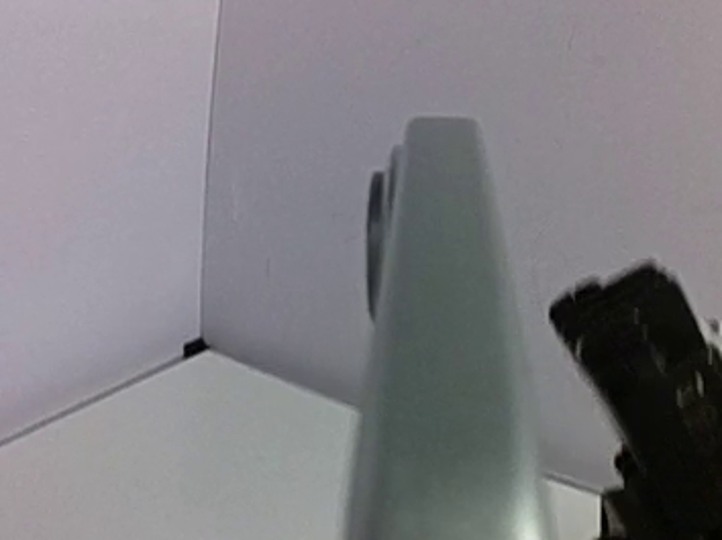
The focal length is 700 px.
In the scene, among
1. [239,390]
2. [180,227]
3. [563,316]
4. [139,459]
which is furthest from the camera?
[180,227]

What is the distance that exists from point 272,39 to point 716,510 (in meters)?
0.70

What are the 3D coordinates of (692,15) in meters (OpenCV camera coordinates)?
(0.272, -0.220, 0.511)

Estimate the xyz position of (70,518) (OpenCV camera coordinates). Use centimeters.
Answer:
(-23.6, 19.2, 49.6)

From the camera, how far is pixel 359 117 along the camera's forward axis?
69.0 centimetres

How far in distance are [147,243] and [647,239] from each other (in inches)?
20.29

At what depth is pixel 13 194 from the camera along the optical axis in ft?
1.90

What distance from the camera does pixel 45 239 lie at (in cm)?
62.3

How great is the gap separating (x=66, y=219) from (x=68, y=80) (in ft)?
0.44

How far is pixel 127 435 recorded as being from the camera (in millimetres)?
625

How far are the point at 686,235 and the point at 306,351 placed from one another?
16.83 inches

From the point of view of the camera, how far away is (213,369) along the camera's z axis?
0.77 m

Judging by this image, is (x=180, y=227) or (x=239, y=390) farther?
(x=180, y=227)

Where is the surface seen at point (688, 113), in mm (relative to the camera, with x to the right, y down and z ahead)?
(272, -137, 530)

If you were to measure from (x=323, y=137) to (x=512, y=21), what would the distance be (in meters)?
0.23

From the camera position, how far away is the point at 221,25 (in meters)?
0.76

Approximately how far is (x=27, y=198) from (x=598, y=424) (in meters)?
0.57

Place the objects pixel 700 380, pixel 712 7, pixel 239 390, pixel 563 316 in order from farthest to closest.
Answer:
pixel 239 390, pixel 712 7, pixel 563 316, pixel 700 380

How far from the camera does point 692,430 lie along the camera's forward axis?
112 millimetres

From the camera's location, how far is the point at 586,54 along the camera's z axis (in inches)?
22.24

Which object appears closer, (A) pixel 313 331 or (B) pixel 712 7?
(B) pixel 712 7

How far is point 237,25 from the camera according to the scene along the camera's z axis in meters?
0.74

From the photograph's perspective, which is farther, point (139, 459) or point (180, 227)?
point (180, 227)
